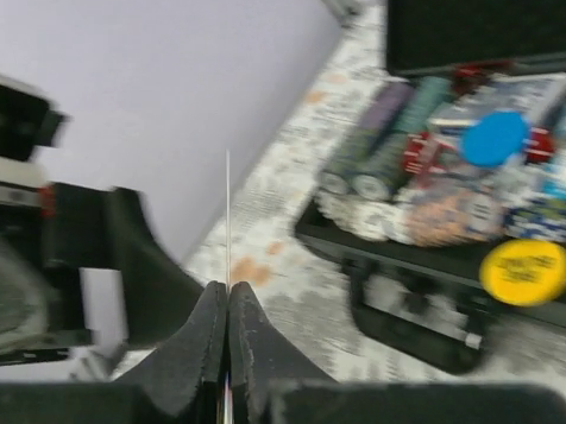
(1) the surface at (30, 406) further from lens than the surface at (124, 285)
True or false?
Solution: False
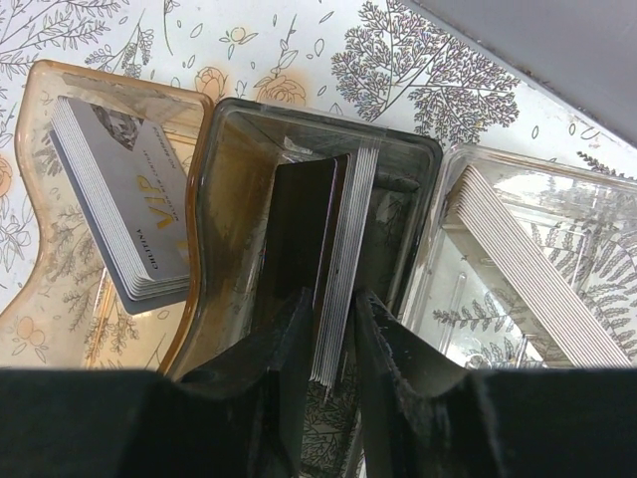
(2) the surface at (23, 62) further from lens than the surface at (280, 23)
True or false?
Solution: True
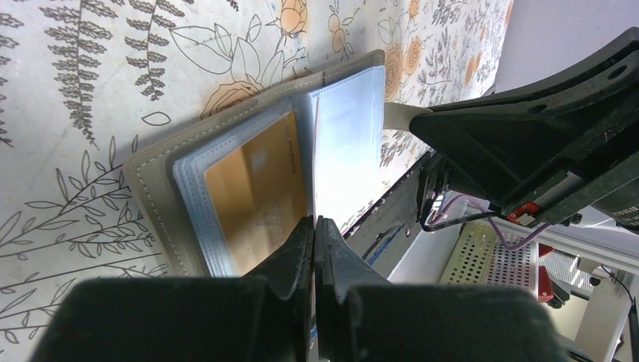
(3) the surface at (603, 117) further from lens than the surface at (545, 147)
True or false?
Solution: False
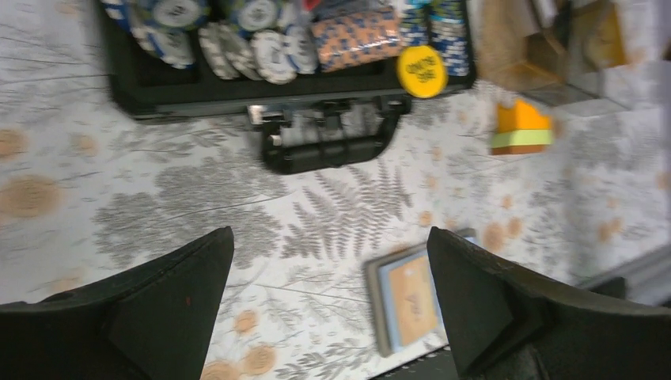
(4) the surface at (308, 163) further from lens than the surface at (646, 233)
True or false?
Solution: False
